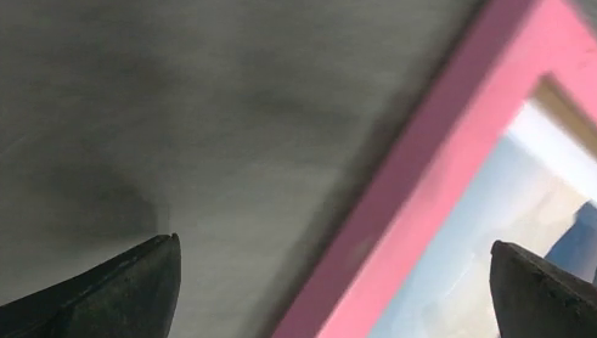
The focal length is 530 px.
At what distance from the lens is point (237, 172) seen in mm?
162

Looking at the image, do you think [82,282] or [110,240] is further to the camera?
[110,240]

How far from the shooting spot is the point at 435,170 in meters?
0.17

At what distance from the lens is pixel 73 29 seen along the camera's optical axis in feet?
0.43

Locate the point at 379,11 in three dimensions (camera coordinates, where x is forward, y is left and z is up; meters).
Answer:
(0.160, -0.025, 0.048)

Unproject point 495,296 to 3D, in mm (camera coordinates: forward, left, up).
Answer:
(138, -54, -35)

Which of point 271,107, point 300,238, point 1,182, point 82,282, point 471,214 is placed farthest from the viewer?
point 471,214

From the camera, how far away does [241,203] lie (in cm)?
16.6

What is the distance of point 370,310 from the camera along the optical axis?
18.6cm

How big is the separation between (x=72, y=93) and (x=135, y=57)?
0.058 feet

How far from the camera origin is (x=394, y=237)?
0.18 m

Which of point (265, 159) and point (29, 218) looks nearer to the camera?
point (29, 218)

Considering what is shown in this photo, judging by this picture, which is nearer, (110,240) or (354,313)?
(110,240)

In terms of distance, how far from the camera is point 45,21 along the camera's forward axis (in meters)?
0.13

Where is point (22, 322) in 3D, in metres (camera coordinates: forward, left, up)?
(0.087, 0.044, -0.025)

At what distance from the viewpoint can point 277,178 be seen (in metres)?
0.17

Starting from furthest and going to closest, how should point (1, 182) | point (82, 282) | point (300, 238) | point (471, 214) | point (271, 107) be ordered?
point (471, 214)
point (300, 238)
point (271, 107)
point (1, 182)
point (82, 282)

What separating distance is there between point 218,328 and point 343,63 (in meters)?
0.10

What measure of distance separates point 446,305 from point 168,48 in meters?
0.16

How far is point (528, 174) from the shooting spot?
0.21 m

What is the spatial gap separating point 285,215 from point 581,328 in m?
0.10

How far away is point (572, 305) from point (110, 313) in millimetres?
89

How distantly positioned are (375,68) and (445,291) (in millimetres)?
107
